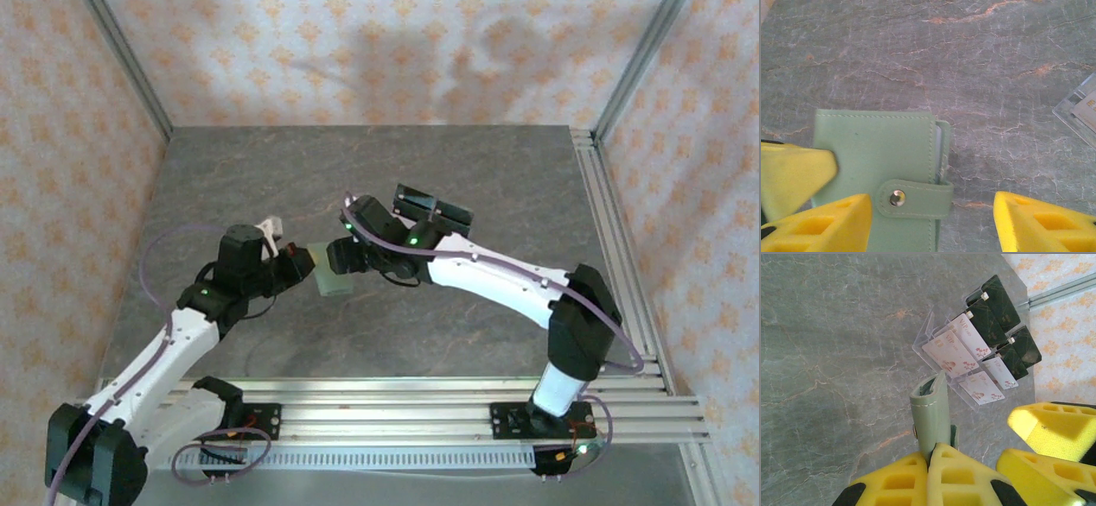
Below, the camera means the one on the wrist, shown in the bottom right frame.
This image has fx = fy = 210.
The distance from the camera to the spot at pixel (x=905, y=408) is 286 millimeters.
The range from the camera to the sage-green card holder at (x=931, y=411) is 81 millimeters.
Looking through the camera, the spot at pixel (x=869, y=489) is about 60 millimeters away.
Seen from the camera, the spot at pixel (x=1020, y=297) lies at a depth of 691 millimeters.
